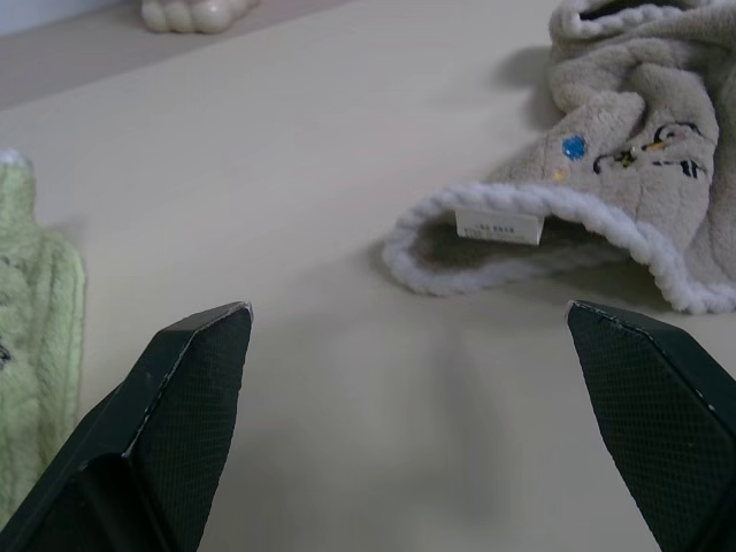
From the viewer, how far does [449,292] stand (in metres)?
0.16

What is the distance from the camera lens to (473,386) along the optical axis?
0.14m

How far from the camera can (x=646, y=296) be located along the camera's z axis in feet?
0.51

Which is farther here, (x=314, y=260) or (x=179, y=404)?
(x=314, y=260)

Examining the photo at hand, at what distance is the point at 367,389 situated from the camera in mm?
140

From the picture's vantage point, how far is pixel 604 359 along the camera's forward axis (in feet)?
0.29

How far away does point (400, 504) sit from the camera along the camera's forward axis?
115 millimetres

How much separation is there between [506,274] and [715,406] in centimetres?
10.6

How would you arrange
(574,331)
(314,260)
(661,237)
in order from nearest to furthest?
(574,331), (661,237), (314,260)

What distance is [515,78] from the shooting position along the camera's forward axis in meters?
0.26

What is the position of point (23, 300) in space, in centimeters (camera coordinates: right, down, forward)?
(-11.7, 0.8, 15.4)

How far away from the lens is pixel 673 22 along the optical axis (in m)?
0.20

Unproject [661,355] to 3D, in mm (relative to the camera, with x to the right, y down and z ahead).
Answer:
(46, 12, 70)

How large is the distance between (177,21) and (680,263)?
42.4 cm

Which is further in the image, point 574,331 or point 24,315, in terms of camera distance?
point 24,315

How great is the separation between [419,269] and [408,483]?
0.254ft

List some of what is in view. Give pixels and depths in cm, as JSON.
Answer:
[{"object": "curled white hem", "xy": [587, 208], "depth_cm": 13.3}]

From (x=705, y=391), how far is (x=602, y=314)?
0.086 feet
